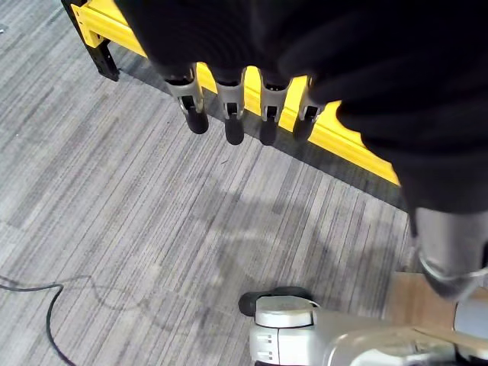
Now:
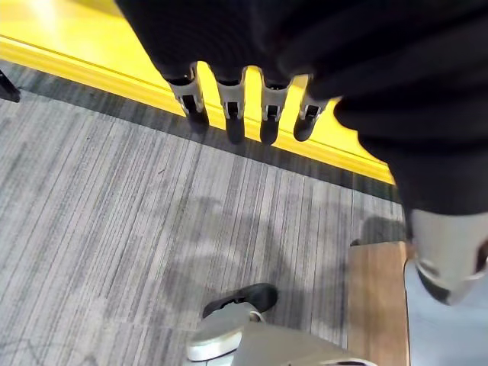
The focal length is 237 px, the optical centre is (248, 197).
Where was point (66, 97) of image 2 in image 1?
[156, 83]
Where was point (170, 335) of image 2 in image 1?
[207, 313]
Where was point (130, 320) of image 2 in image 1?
[176, 290]
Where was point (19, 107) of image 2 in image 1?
[117, 85]
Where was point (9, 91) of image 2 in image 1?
[112, 70]
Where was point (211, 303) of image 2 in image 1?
[248, 293]
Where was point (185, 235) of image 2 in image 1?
[235, 226]
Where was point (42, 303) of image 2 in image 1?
[108, 257]
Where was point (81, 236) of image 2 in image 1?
[148, 207]
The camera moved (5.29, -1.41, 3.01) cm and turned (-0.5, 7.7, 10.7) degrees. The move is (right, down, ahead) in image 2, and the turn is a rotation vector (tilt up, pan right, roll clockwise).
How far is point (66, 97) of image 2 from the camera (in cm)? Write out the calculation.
Match in image 1: (156, 83)
Lens distortion: small
Corrected for the turn = (156, 83) rotated by (0.5, -7.7, -10.7) degrees = (95, 96)
Shift in x = 95 - 66 = 29 px
Pixels from centre = 95 - 248 = -153 px
Depth = (focal length * move right - pixels from centre * move ahead) / shift = (237 * 5.29 - (-153) * 3.01) / 29 = (1253.73 - (-460.53)) / 29 = 1714.26 / 29 = 59.1 cm
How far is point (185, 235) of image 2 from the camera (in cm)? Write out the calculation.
Match in image 1: (235, 226)
Lens distortion: small
Corrected for the turn = (235, 226) rotated by (0.5, -7.7, -10.7) degrees = (208, 229)
Shift in x = 208 - 185 = 23 px
Pixels from centre = 208 - 248 = -40 px
Depth = (focal length * move right - pixels from centre * move ahead) / shift = (237 * 5.29 - (-40) * 3.01) / 23 = (1253.73 - (-120.4)) / 23 = 1374.13 / 23 = 59.7 cm
